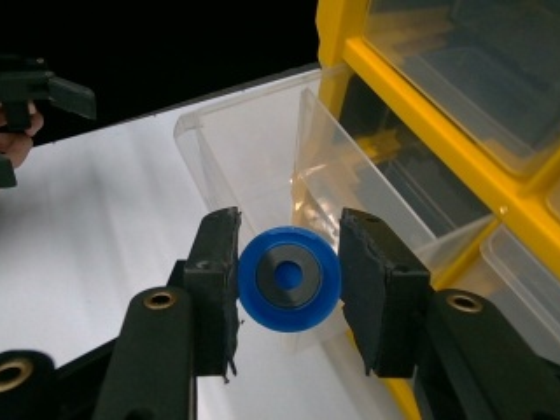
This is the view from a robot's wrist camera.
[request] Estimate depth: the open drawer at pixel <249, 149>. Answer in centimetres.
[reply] 23 centimetres
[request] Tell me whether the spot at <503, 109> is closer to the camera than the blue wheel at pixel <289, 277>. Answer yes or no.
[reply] No
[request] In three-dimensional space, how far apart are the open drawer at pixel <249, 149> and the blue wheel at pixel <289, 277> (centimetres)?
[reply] 15 centimetres
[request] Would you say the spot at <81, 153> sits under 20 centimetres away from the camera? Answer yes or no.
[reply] No
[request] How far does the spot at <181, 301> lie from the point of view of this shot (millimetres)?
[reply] 65 millimetres
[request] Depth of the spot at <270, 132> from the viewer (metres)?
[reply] 0.23 metres
